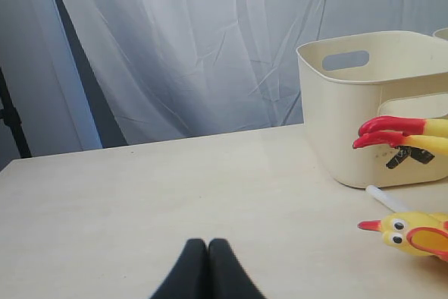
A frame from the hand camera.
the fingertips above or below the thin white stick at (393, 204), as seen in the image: below
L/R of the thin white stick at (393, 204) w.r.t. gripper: right
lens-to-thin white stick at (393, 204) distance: 0.435m
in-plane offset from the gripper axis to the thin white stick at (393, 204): 0.216m right, 0.123m down
